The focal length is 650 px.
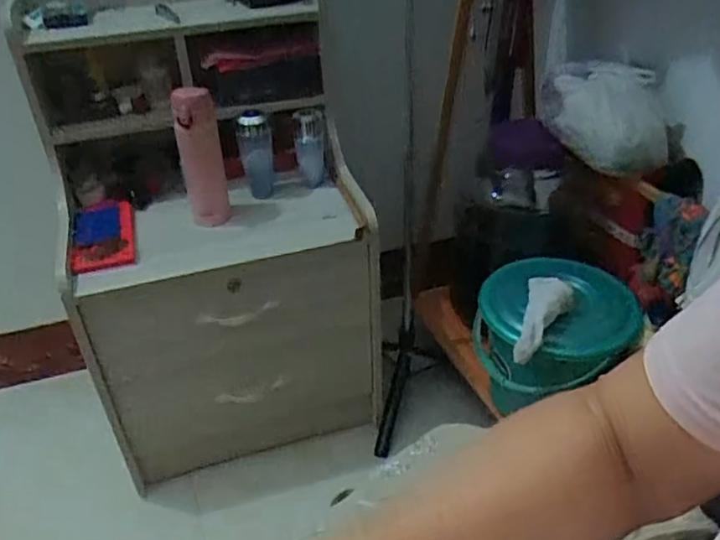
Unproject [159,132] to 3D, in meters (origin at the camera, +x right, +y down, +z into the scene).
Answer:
(-0.348, -0.238, 1.119)

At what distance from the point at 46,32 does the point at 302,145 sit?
447 mm

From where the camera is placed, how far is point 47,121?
1058 millimetres

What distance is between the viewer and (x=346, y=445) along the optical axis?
1344 millimetres

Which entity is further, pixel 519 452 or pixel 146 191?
pixel 146 191

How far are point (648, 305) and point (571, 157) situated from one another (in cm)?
31.7

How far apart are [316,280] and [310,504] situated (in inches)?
17.51

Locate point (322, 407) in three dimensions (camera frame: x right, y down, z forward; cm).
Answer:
(-7.6, 27.4, 129.1)

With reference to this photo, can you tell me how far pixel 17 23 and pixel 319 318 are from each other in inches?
26.15

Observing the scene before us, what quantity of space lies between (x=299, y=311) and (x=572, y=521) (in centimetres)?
80.9

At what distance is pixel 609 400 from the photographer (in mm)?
342

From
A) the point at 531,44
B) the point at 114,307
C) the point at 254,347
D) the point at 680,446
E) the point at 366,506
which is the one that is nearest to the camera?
the point at 680,446

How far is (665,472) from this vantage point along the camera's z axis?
33.0 cm

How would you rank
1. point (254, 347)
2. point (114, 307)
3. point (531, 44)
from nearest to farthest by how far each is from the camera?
point (114, 307), point (254, 347), point (531, 44)

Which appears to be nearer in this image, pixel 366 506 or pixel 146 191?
pixel 366 506

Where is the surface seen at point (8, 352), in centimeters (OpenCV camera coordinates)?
(-79.9, 18.8, 146.7)

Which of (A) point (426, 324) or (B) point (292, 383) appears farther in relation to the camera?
(A) point (426, 324)

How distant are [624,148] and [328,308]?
0.573 metres

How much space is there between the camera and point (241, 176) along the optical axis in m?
1.186

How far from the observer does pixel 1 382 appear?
1.523 meters

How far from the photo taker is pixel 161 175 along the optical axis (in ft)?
3.886

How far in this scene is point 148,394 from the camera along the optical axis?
3.668 ft

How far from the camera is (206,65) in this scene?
3.512ft
